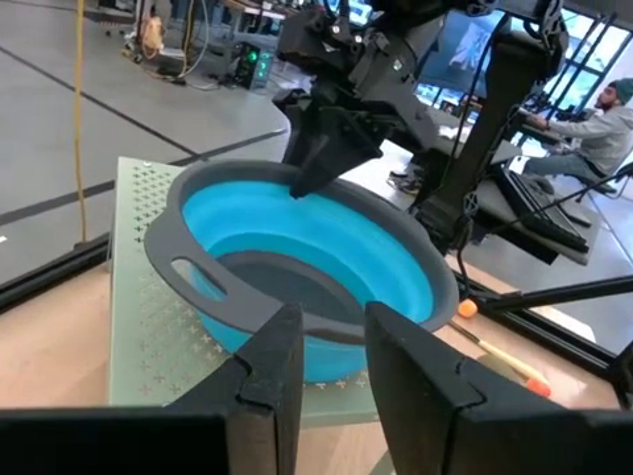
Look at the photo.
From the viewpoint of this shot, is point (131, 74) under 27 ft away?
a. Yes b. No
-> a
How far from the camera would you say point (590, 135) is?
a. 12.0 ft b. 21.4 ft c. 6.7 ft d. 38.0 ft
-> a
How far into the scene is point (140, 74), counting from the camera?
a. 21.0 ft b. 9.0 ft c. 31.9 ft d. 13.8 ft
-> d
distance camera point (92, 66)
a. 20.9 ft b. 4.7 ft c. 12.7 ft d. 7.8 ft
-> c
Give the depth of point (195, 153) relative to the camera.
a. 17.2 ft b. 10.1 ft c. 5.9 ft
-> b
